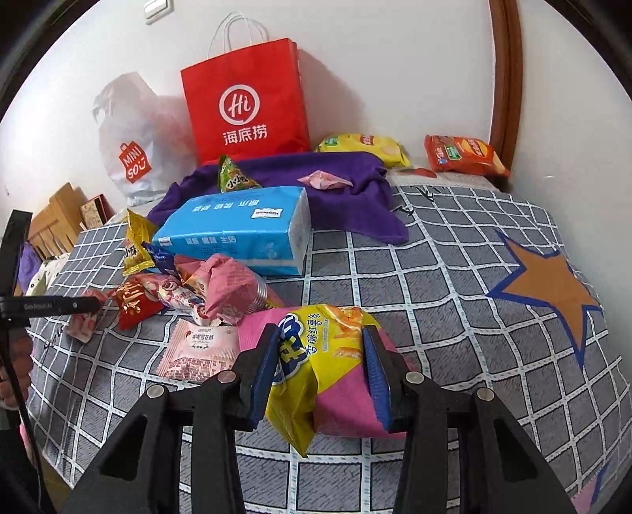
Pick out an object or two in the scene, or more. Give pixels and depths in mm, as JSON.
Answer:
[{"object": "blue tissue pack", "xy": [237, 233], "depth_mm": 197}, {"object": "yellow sweet-potato-stick bag", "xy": [316, 356], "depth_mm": 105}]

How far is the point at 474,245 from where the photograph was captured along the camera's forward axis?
236mm

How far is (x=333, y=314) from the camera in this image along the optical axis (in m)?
0.120

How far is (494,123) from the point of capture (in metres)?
0.404

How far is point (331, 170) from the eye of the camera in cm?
40.5

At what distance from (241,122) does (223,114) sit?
44 millimetres

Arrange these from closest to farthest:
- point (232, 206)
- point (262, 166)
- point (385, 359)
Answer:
point (385, 359) → point (232, 206) → point (262, 166)

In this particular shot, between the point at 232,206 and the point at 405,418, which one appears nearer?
the point at 405,418

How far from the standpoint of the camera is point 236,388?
7.2cm

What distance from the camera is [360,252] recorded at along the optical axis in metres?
0.247

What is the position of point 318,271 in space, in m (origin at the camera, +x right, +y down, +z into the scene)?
(-0.003, 0.002, 0.232)

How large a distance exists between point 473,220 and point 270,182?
1.092 feet

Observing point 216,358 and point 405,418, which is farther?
point 216,358

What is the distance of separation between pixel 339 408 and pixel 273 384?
3.2 cm

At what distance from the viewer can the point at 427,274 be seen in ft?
0.688

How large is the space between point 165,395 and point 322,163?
0.433m

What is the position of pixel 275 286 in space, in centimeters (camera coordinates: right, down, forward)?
(-4.1, 1.5, 22.0)

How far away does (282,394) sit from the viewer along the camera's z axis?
9.9cm
